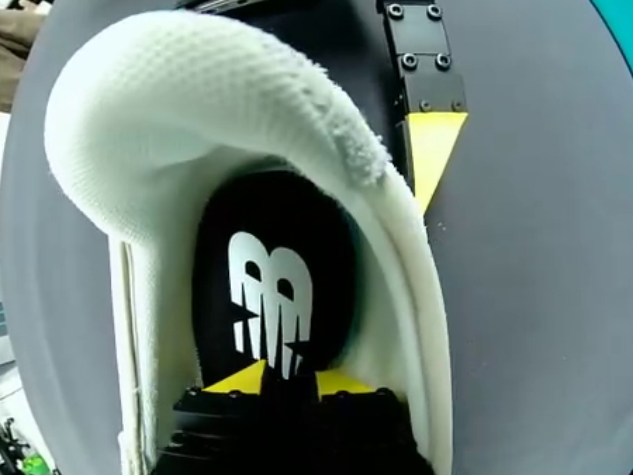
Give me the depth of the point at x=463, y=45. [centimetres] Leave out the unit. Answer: 11.9
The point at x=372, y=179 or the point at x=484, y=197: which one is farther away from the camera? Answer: point at x=484, y=197
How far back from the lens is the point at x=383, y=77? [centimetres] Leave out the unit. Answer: 12.6
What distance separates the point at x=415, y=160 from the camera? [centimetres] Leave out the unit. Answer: 8.7
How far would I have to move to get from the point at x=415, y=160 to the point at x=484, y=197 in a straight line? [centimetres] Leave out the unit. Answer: 5.5
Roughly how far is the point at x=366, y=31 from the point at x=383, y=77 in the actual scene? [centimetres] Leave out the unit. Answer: 3.2
